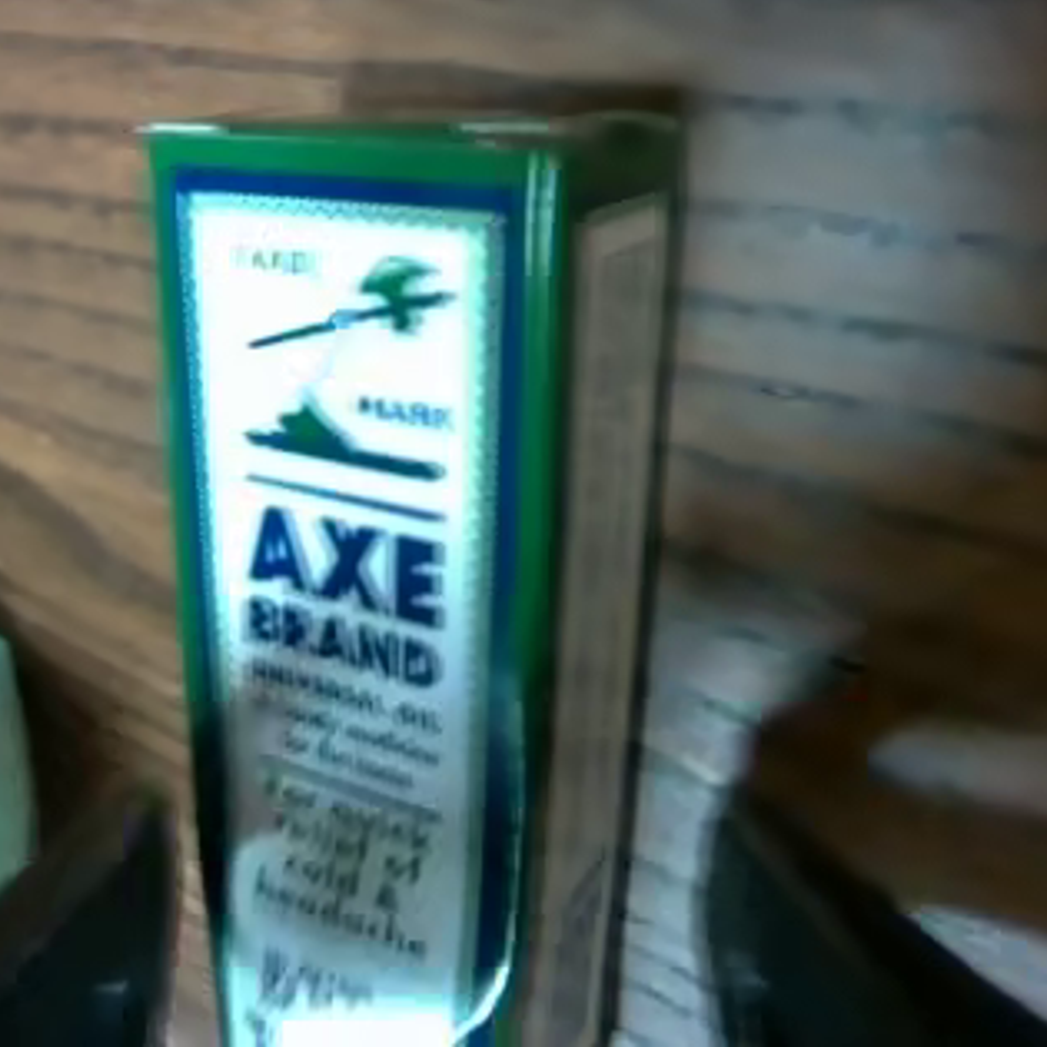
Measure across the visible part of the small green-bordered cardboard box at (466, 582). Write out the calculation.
True size ≈ 3.6 cm
Endpoints: (184, 589), (643, 578)
Size in pixels = √((643 − 184)² + (589 − 578)²) = 459 px
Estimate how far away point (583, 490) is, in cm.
7.5
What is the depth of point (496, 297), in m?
0.065
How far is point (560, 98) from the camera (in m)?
0.087
